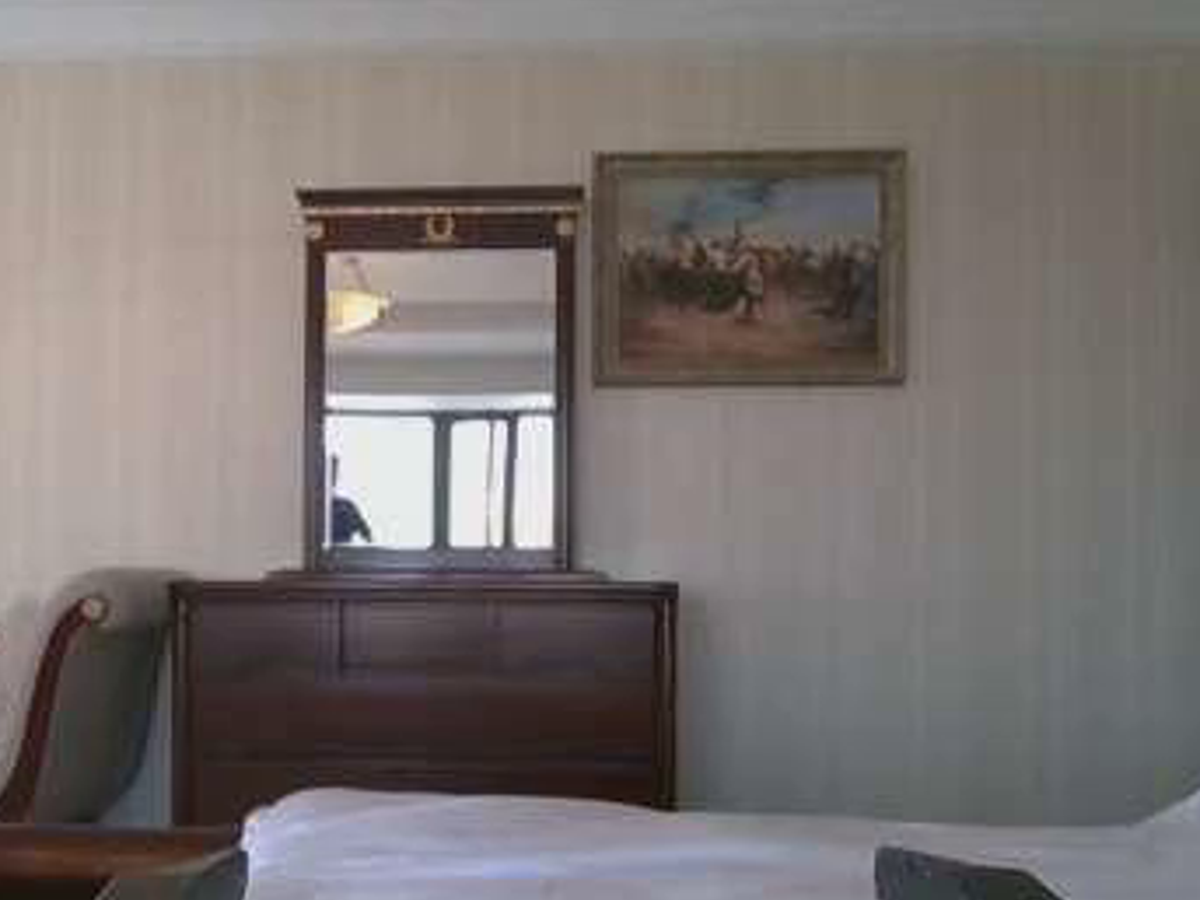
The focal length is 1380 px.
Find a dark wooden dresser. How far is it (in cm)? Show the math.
Position in the image: (456, 684)
Edges: (176, 700), (673, 700)
Size in the image = 673 - 176 = 497 px
Physical size ~ 111.9 cm
Depth = focal length * physical size / size in the image = 1380 * 111.9 / 497 = 310.7 cm
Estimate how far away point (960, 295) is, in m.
3.518
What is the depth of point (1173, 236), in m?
3.493
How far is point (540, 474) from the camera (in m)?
3.530
